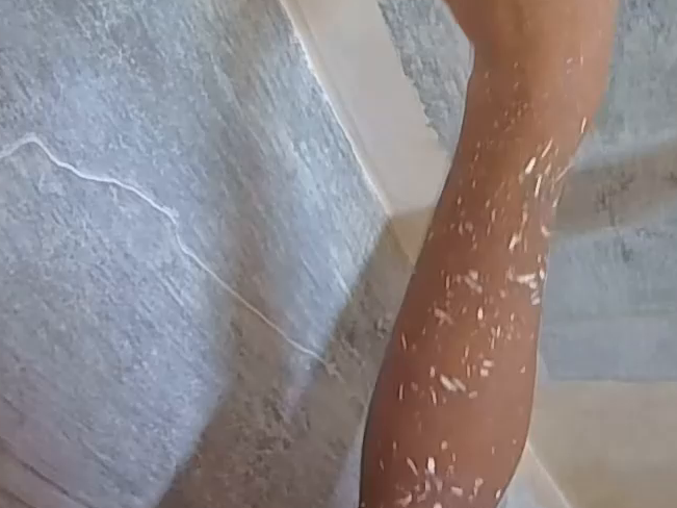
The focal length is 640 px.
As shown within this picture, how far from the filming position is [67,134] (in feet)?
1.15

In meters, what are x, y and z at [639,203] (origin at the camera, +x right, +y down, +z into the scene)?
(0.255, -0.041, 0.502)

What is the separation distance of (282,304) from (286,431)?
10.4 centimetres

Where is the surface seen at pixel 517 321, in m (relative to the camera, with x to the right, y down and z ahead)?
(0.076, 0.030, 0.268)

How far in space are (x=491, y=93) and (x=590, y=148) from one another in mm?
280

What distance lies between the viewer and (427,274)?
0.28m

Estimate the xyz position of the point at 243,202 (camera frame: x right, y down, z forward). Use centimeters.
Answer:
(-7.2, -3.6, 47.8)

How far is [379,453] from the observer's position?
30.2cm

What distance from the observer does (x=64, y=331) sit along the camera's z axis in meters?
0.35

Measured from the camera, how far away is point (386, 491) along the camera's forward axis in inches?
11.79

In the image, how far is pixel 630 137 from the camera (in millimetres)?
454

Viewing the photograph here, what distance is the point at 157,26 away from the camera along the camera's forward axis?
39.4 cm

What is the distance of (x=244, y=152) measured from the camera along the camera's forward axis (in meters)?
0.47

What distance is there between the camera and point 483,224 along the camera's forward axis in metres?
0.25

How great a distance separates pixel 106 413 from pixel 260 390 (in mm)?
144

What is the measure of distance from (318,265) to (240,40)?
0.20 m
